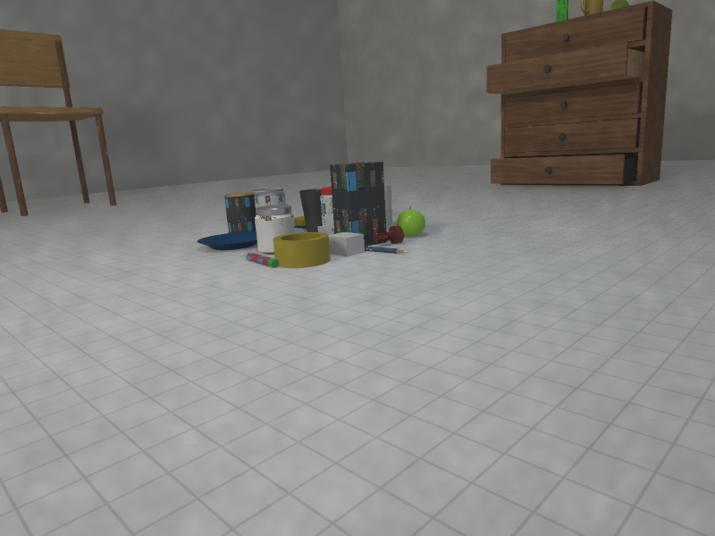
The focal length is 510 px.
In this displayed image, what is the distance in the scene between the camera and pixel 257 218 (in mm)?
1037

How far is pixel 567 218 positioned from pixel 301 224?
2.247 feet

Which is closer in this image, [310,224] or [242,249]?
[242,249]

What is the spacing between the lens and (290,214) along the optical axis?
1048 mm

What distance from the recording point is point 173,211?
2043 millimetres

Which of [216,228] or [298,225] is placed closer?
[298,225]

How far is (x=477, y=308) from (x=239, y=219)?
0.783m

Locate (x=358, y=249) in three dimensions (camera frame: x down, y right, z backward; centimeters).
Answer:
(-3.6, 0.3, -99.8)

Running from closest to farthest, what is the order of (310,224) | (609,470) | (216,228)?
(609,470) → (310,224) → (216,228)

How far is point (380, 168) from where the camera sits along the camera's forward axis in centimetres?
105.9

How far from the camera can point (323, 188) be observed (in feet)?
3.735

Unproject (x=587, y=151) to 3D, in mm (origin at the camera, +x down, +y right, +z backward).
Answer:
(-466, 920, -2034)

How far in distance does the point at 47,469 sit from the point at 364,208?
2.566ft

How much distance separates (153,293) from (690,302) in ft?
2.432

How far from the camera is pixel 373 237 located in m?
1.057

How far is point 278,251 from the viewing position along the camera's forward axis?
3.015 feet

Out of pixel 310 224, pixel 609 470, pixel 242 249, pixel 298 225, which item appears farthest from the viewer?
pixel 298 225

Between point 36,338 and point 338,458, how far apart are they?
1.553 feet

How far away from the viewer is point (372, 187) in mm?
1055

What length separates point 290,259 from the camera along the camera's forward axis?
35.73 inches

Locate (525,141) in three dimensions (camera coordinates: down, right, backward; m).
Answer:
(-0.545, 0.726, -2.192)

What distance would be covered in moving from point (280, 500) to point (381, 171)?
2.742 feet
